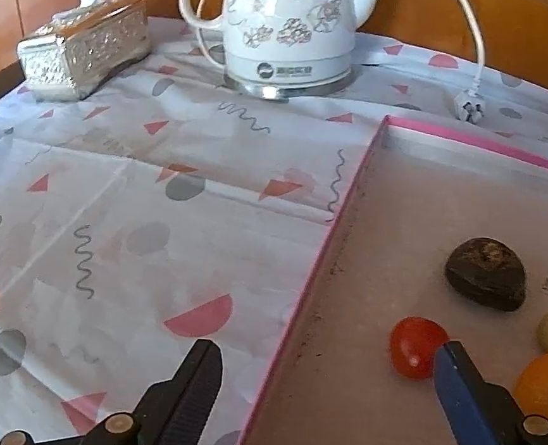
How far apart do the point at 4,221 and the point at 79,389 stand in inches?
7.14

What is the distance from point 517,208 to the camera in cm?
25.0

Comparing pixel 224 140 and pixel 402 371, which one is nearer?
pixel 402 371

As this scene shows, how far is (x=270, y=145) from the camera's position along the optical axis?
312 mm

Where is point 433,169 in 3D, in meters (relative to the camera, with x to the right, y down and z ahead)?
(0.124, -0.042, 0.285)

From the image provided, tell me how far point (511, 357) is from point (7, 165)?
449mm

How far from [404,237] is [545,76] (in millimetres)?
376

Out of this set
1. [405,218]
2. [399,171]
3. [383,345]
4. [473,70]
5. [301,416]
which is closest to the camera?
[301,416]

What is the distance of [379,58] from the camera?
1.469ft

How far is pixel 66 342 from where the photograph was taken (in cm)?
18.3

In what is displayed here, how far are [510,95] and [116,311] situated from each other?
47.1cm

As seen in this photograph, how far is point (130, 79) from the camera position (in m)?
0.458

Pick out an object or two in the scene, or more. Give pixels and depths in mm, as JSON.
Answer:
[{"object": "silver tissue box", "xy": [83, 53], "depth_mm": 409}, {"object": "white kettle", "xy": [292, 15], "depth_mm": 333}, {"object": "pink-rimmed tray", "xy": [481, 145], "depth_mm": 275}, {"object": "dark brown fruit", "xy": [485, 274], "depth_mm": 177}, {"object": "red tomato", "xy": [415, 348], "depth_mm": 151}]

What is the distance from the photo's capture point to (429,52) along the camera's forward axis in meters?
0.420

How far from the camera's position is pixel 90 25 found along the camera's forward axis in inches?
15.87

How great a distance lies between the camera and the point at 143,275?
0.718 feet

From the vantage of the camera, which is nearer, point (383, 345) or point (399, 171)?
point (383, 345)

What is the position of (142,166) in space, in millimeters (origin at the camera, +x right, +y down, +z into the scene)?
(-107, -45, 301)
